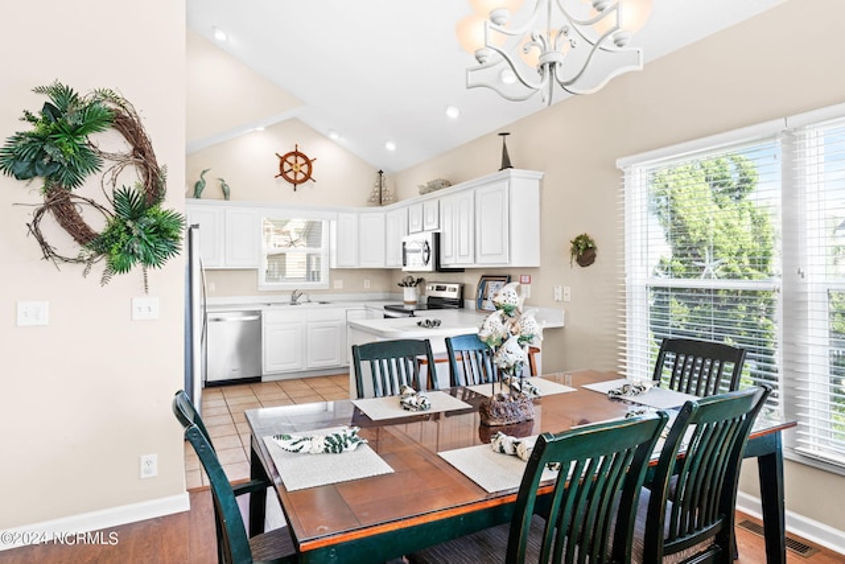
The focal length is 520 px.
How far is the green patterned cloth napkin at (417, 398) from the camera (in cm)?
206.4
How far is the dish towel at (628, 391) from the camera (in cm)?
227.9
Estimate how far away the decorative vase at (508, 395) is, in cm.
188.5
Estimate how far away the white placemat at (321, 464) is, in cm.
146.2
